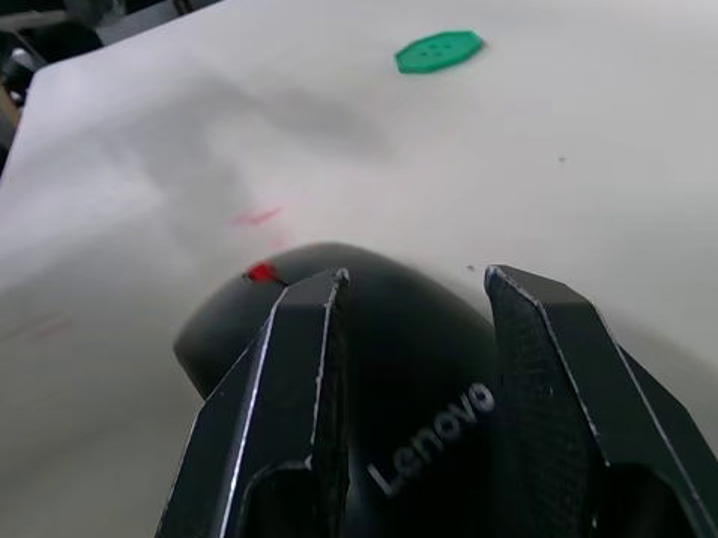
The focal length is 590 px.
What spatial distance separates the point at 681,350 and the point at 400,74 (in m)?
0.22

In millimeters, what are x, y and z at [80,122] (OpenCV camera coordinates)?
(-207, -109, 431)

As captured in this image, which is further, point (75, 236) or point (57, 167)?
point (57, 167)

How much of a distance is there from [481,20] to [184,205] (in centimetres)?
20.5

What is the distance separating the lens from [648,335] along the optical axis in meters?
0.14

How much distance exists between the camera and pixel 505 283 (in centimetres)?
9.3

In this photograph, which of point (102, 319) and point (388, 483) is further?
point (102, 319)

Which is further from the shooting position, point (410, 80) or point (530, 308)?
point (410, 80)

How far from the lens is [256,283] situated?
16.0cm

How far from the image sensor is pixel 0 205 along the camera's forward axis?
34.4 centimetres

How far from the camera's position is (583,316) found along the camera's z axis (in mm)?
76

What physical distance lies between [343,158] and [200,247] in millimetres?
71

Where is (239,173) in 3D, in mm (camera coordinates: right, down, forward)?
(-56, -45, 274)

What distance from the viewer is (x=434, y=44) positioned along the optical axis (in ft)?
1.04

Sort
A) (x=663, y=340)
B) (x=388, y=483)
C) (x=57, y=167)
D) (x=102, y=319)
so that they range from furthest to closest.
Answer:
(x=57, y=167)
(x=102, y=319)
(x=663, y=340)
(x=388, y=483)

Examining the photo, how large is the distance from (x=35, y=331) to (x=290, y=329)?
0.18m

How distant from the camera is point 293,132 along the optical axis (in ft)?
0.96

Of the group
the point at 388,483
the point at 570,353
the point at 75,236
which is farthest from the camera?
the point at 75,236

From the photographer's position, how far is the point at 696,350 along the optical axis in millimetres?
128

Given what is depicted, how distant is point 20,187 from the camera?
35.8 cm

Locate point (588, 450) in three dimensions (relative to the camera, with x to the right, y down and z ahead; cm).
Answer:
(2.4, 1.9, 6.1)

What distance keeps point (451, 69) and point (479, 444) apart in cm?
23.6

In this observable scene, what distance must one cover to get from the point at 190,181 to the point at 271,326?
8.93 inches
